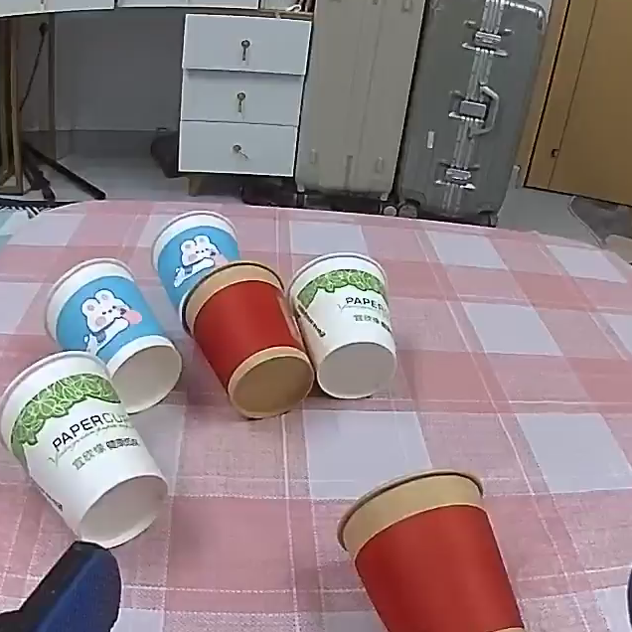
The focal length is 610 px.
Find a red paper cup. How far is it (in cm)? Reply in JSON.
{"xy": [434, 582], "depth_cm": 24.3}
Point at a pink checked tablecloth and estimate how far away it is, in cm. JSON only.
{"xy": [587, 384], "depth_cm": 48.5}
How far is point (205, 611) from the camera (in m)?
0.275
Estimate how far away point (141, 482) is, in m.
0.279
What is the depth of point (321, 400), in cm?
41.6
